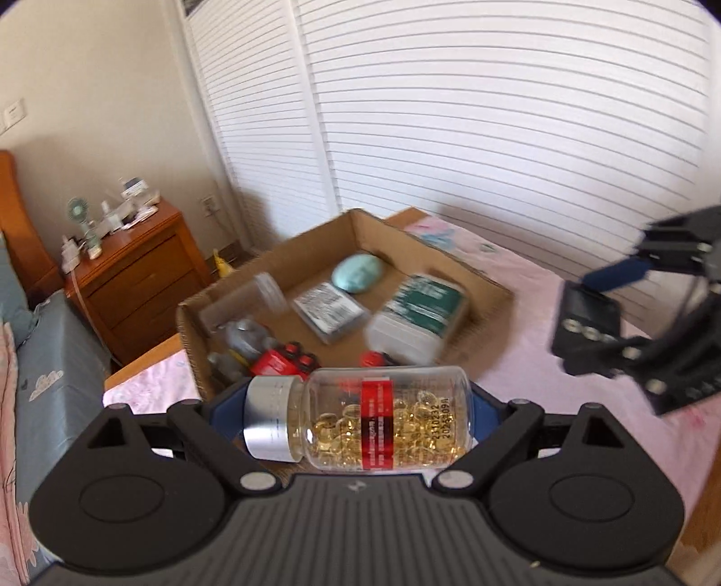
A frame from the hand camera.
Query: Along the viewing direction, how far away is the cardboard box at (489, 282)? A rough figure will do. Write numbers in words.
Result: two hundred sixty-seven millimetres
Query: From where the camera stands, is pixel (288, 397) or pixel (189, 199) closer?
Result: pixel (288, 397)
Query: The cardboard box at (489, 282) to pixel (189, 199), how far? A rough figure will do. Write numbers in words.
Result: one thousand four hundred ten millimetres
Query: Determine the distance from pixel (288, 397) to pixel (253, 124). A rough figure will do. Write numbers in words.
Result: one thousand ninety-three millimetres
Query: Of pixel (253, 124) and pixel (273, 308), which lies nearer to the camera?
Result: pixel (273, 308)
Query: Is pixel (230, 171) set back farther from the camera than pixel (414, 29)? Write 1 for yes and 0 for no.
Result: 1
